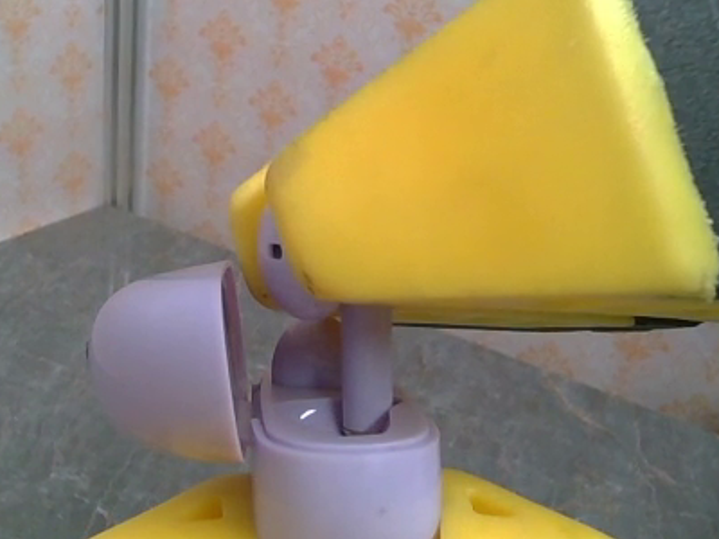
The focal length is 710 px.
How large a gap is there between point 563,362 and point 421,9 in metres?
0.373

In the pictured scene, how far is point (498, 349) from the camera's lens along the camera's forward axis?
2.429 ft

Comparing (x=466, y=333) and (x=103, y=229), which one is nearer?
(x=466, y=333)

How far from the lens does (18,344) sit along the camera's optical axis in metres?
0.570

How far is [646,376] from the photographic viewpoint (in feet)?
2.260

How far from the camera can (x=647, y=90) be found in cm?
6.1

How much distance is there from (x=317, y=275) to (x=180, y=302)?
15mm

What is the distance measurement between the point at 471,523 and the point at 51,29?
2.594 ft

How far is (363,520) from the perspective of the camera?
6.8 centimetres

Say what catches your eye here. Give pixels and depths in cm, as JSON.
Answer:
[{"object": "lavender earbud", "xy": [365, 369], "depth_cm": 7.3}, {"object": "lavender charging case", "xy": [344, 523], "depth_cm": 6.8}]

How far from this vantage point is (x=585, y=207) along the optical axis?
0.062 meters

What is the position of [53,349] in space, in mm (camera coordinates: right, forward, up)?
(-252, 572, -66)

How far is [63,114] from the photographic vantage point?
30.74 inches

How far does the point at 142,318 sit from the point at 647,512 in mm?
528

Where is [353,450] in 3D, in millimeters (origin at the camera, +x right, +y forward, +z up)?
(-1, 68, -17)

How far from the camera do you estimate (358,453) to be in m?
0.068

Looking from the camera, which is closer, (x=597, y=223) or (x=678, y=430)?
(x=597, y=223)

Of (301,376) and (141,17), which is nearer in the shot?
(301,376)
